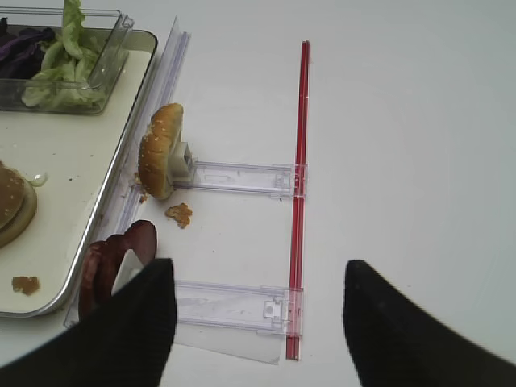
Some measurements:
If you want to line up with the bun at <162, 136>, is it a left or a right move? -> left
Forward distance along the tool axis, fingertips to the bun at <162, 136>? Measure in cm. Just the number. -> 22.7
